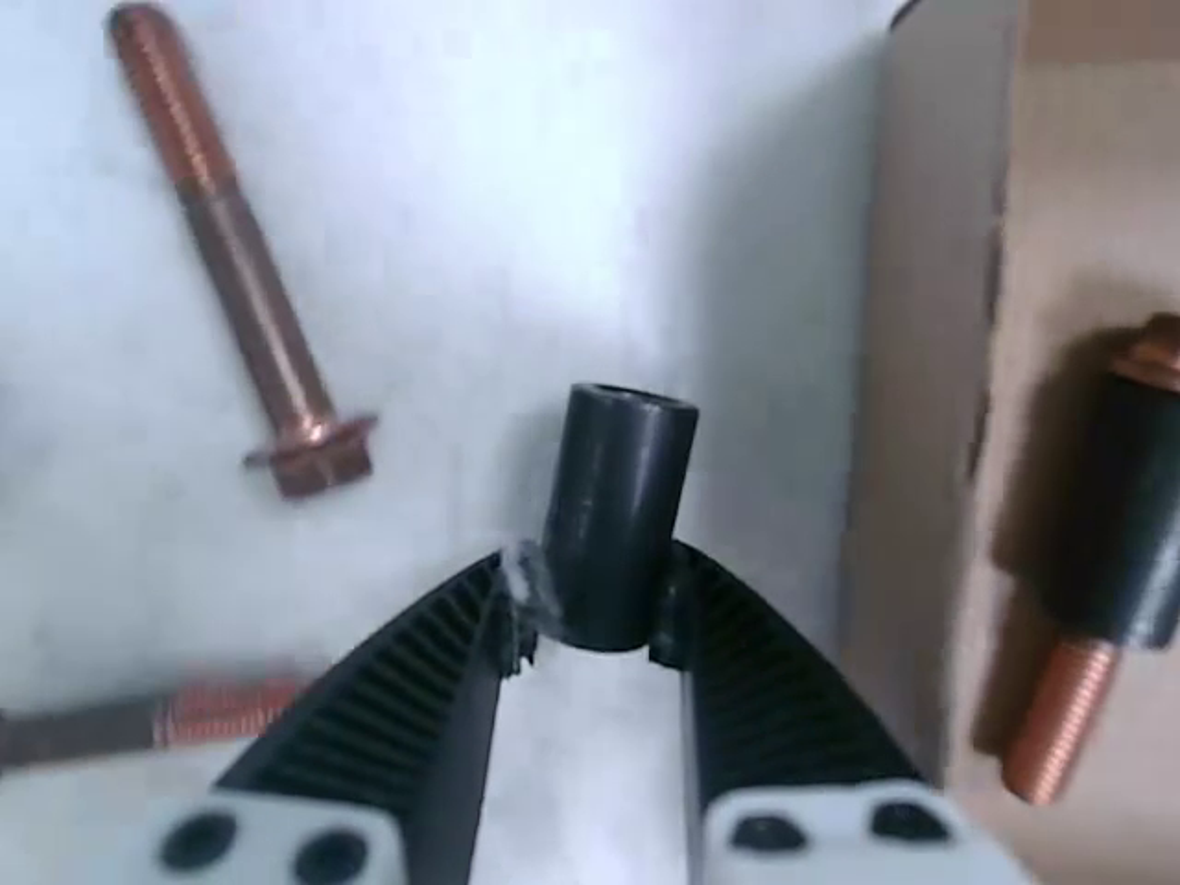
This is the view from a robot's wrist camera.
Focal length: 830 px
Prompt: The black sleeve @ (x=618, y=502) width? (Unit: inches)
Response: 0.7 in

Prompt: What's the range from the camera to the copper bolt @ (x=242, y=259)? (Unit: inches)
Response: 4.8 in

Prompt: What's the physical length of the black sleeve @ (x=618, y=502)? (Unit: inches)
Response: 1.5 in

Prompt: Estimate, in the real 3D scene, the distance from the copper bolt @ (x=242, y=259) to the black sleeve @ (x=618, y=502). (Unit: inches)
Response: 2.6 in

